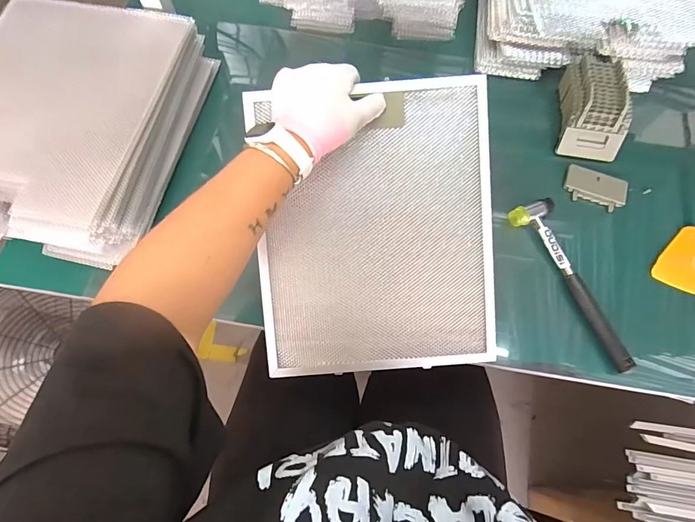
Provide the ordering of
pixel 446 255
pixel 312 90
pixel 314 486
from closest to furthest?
1. pixel 314 486
2. pixel 312 90
3. pixel 446 255

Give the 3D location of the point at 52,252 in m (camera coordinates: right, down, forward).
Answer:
(-0.395, -0.011, 0.513)

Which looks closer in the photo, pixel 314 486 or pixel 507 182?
pixel 314 486

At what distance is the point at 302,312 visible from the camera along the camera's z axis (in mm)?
474

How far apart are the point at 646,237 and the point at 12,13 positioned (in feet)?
3.54

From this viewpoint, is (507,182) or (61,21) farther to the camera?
(507,182)

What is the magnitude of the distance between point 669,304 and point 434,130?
522mm

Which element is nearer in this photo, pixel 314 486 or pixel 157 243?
pixel 314 486

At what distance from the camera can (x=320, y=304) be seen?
47.6 centimetres

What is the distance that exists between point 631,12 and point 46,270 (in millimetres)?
891

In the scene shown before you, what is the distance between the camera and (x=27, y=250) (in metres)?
0.49

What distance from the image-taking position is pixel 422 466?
0.30 meters

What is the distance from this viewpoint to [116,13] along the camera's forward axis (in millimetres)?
547

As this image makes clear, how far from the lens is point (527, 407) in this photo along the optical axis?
1.14 meters

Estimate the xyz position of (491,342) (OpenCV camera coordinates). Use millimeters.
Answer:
(177, 101, 473)

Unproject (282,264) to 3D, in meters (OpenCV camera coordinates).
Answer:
(-0.079, 0.005, 0.463)

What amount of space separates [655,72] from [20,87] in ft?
3.01

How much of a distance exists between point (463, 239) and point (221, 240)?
0.934ft

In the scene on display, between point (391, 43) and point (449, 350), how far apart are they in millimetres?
547

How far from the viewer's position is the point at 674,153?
69.6cm

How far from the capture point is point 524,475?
1084 mm

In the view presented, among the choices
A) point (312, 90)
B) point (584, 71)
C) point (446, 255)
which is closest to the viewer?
point (312, 90)

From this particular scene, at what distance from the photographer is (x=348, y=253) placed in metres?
0.47
